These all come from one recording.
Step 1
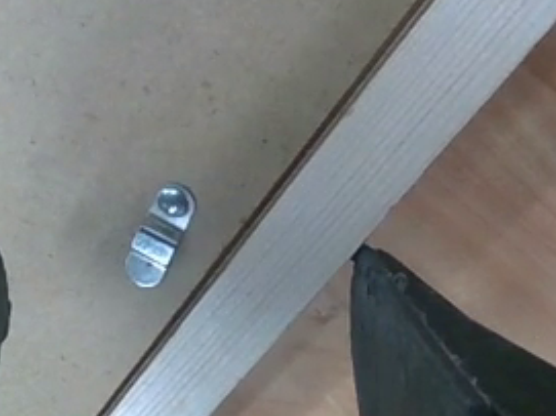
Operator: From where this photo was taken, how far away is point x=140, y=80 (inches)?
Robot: Around 6.3 in.
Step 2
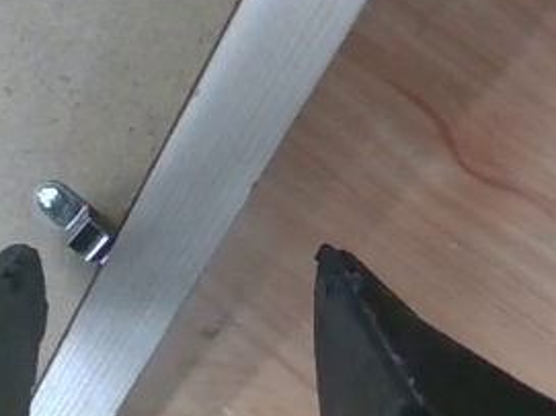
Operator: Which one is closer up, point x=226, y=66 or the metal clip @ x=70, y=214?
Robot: Point x=226, y=66.
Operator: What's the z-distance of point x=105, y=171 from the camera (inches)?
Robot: Somewhere near 6.6 in.
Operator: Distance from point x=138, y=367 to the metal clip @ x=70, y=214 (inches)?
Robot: Looks like 1.3 in.
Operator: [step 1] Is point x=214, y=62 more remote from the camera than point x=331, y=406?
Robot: no
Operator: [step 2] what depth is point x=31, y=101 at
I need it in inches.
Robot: Depth: 6.4 in.
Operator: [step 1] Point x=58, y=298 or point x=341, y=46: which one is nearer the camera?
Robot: Point x=341, y=46 is closest.
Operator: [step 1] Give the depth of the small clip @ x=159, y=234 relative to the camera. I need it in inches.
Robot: 6.8 in or so.
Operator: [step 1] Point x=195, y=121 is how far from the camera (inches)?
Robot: Its depth is about 6.3 in.
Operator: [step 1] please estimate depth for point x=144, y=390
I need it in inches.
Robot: Close to 6.7 in.
